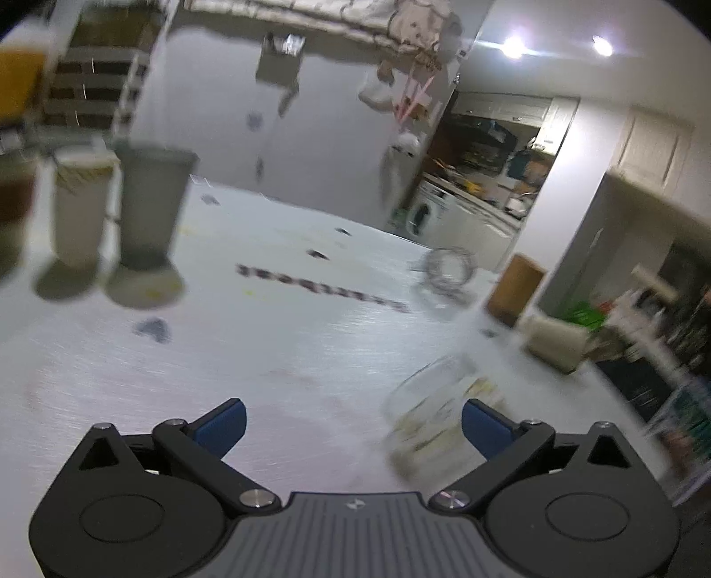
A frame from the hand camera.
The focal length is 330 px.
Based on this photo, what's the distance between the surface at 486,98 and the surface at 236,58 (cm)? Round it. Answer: 254cm
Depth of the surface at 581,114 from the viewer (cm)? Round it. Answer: 142cm
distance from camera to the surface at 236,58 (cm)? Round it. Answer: 82cm
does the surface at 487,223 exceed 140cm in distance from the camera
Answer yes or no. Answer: Yes
